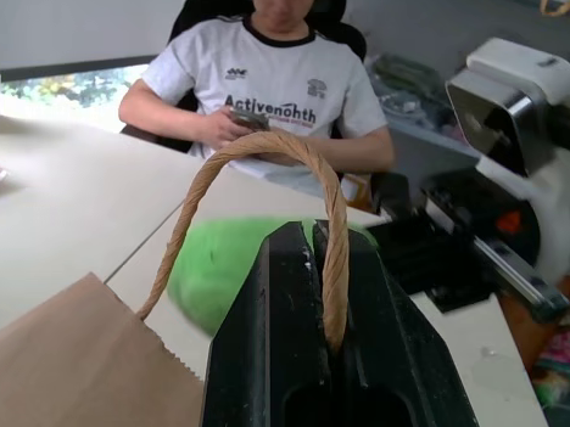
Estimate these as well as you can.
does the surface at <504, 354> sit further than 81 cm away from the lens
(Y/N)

N.

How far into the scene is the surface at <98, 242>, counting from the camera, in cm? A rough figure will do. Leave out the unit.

45

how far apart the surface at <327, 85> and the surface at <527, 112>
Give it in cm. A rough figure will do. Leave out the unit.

92

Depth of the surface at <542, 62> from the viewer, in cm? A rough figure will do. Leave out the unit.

18

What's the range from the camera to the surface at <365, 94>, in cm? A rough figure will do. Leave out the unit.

112

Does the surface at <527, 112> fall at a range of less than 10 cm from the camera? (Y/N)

N.

